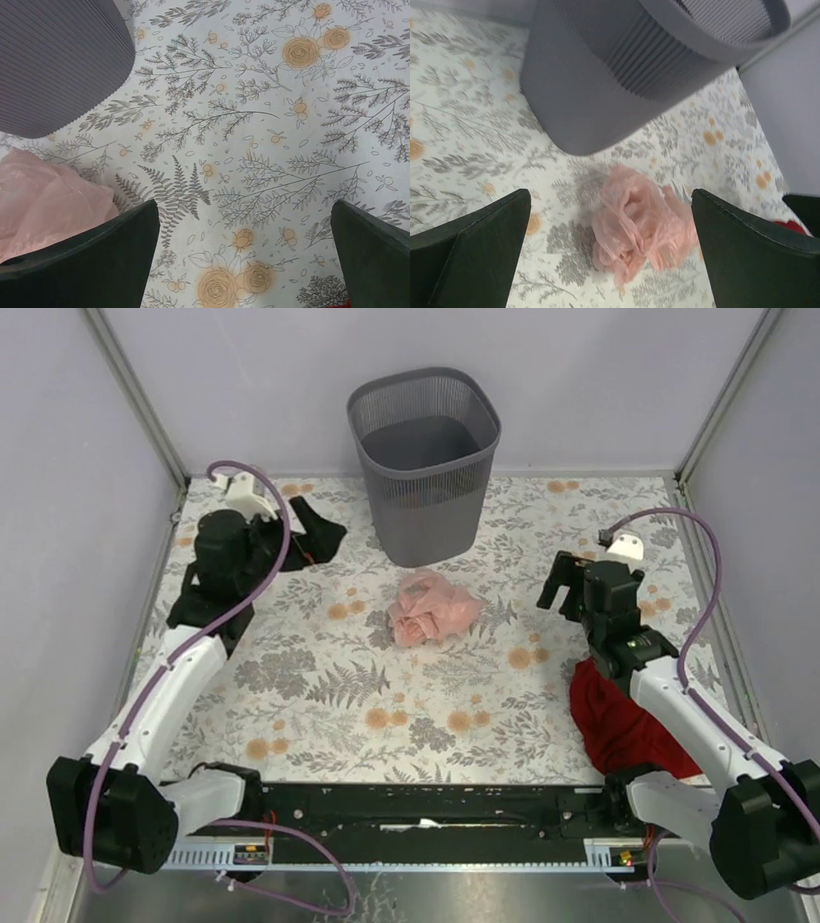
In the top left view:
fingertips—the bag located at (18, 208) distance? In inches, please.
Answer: 8.8 inches
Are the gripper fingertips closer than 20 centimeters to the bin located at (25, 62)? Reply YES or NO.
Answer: NO
